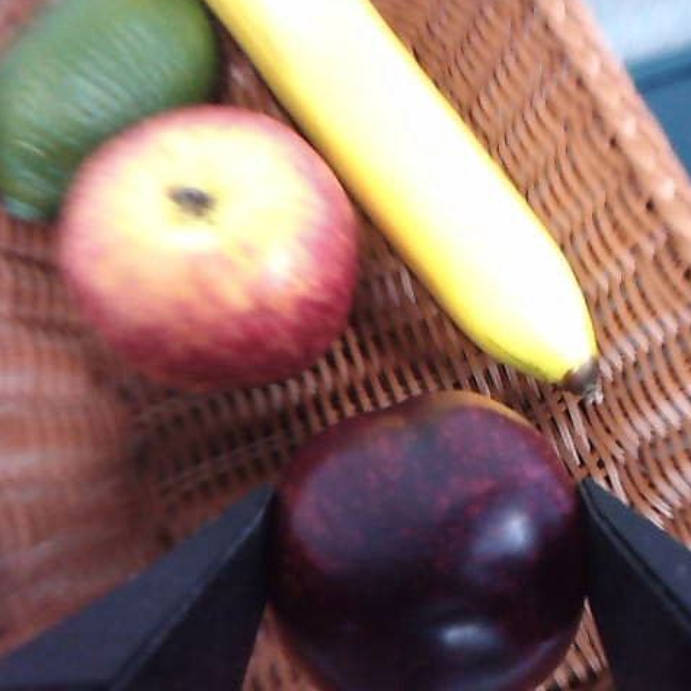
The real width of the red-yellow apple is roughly 2.6 inches.
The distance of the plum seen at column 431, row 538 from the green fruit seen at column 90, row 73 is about 6.1 inches.
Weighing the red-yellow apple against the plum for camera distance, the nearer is the plum.
